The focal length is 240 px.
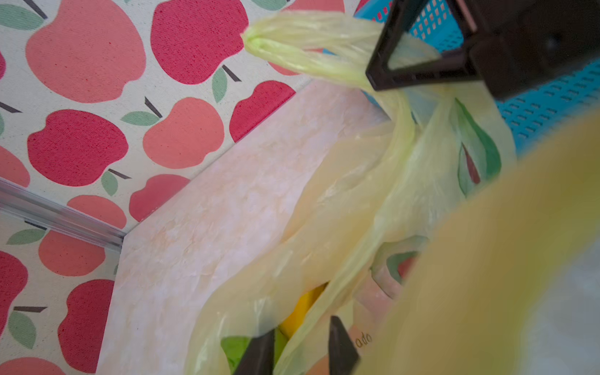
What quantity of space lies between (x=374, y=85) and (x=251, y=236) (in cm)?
30.0

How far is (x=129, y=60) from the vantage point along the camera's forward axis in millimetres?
445

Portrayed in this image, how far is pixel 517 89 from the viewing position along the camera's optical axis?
75 mm

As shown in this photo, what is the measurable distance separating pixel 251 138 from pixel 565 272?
0.497 m

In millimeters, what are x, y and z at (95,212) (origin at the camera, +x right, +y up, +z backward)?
(-505, -59, -602)

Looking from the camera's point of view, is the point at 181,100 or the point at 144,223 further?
the point at 144,223

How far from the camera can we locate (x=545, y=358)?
0.179 m

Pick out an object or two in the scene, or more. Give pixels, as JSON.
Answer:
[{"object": "fruit", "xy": [302, 309]}]

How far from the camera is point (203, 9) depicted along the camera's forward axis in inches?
17.14

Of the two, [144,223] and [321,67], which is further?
[144,223]

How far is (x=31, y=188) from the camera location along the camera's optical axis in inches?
20.48

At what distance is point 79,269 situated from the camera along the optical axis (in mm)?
556

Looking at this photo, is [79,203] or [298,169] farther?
[79,203]

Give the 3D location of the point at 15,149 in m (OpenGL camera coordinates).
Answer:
(-0.549, 0.068, -0.470)

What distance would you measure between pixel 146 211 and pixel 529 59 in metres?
0.748

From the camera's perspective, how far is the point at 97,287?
56.5 centimetres

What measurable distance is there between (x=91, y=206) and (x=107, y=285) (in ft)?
0.601

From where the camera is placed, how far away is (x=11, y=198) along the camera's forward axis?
1.626 feet
